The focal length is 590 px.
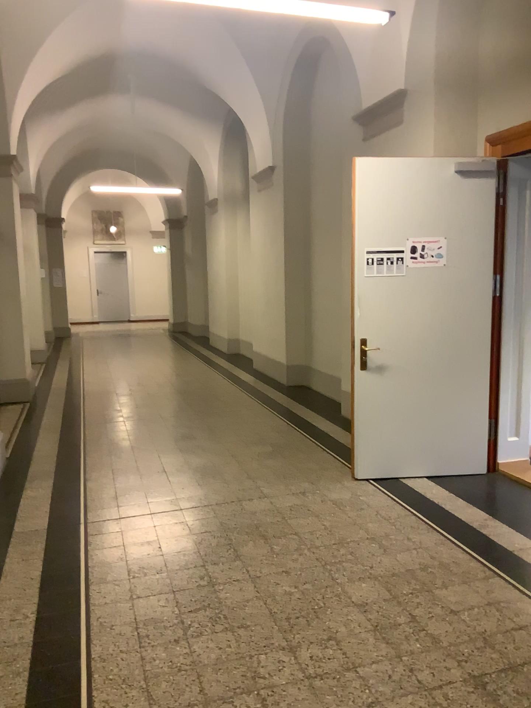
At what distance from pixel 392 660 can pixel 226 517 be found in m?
1.61

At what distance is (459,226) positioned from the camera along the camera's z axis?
426 centimetres

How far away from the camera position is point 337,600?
2.80 m

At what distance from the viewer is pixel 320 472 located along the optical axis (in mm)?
4582

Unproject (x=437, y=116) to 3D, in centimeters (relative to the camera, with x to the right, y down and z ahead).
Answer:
(135, -180, 459)

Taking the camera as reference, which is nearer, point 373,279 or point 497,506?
point 497,506

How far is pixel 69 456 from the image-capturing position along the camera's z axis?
16.3ft

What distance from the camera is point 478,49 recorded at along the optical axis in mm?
4355

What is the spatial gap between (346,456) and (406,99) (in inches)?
118

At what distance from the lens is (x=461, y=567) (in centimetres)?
307

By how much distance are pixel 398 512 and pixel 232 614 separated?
150 cm

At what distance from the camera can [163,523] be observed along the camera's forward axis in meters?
3.69

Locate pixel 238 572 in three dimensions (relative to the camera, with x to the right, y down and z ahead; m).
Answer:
(-0.14, 1.18, 3.07)

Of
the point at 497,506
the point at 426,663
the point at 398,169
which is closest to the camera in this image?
the point at 426,663

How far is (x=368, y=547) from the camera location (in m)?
3.31

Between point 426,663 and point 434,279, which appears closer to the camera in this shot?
point 426,663

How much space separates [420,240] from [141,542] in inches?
109

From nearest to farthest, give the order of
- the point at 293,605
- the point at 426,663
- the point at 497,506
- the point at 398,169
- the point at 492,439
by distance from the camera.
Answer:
the point at 426,663 < the point at 293,605 < the point at 497,506 < the point at 398,169 < the point at 492,439

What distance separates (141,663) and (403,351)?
2.79 m

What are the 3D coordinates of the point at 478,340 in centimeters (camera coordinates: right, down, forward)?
(160, -5, 439)

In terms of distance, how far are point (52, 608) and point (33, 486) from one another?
1.70 m

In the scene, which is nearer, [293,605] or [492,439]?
[293,605]

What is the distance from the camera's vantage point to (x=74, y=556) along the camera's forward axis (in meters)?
3.27
